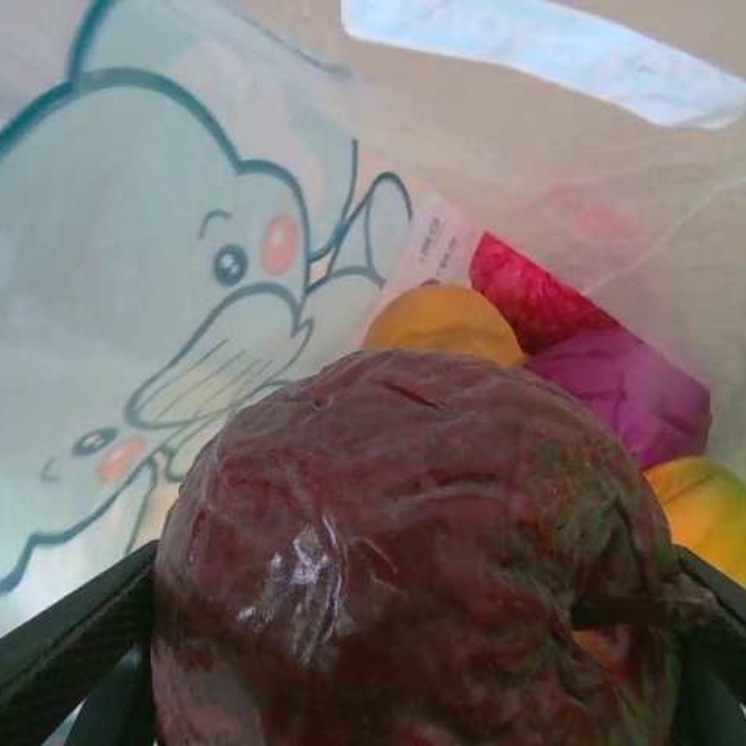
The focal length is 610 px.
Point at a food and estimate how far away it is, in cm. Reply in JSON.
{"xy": [389, 535], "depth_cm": 6.6}
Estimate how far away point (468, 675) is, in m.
0.06
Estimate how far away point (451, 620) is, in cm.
6.4
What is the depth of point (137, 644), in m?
0.08
